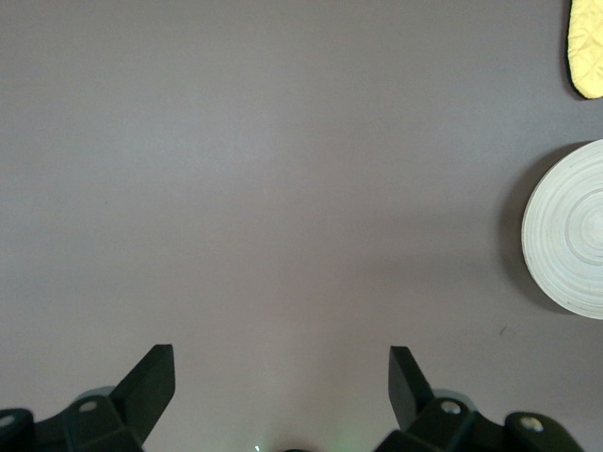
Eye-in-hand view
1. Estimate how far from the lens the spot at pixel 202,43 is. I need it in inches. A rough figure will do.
24 in from the camera.
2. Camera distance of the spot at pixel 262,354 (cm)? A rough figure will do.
It's roughly 68 cm from the lens.
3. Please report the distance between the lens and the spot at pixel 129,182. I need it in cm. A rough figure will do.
65 cm from the camera.
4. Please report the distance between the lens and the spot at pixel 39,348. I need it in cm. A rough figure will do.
Roughly 70 cm.
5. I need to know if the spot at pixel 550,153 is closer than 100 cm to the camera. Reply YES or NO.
YES.
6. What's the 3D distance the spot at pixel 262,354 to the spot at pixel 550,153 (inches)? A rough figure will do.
roughly 24 in
